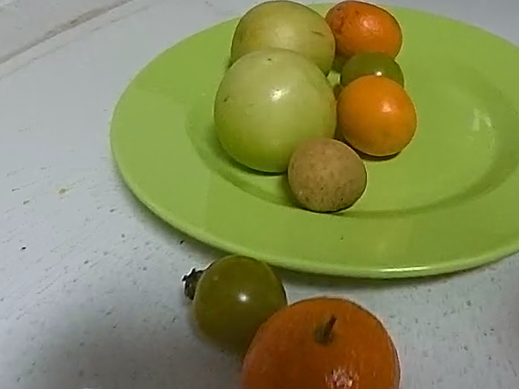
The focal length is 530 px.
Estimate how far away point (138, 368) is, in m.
0.160
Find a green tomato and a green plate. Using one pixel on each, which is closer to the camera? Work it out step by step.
Green tomato: pixel (237, 293), depth ≈ 14.7 cm
Green plate: pixel (499, 165), depth ≈ 20.3 cm
Depths: 14.7 < 20.3
Closer to the camera: green tomato
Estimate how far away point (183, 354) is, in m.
0.163
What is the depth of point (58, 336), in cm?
17.0
